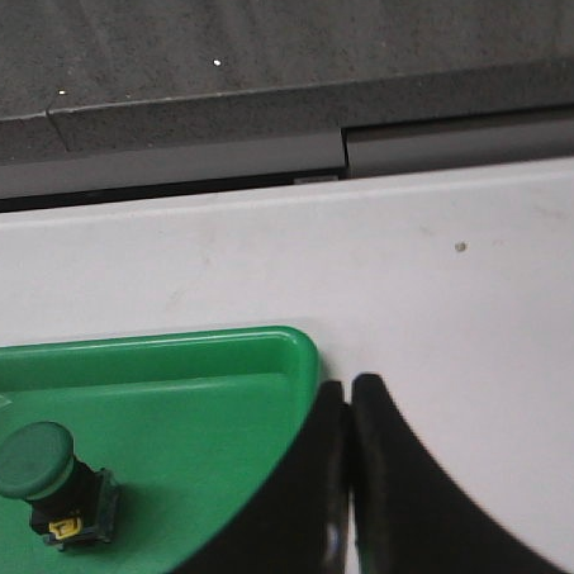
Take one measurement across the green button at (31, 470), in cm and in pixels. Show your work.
Actual size ≈ 3.6 cm
Opposite edges: (31, 423), (31, 497)
Size in the image = 497 − 423 = 74 px
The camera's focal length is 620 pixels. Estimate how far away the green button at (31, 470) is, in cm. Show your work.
Depth = focal length × actual size ÷ size in the image = 620 × 3.6 ÷ 74 = 30.2 cm
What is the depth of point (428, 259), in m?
0.470
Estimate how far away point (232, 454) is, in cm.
37.3
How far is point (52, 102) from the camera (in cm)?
49.9
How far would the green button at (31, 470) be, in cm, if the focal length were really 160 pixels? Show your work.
Depth = focal length × actual size ÷ size in the image = 160 × 3.6 ÷ 74 = 7.8 cm
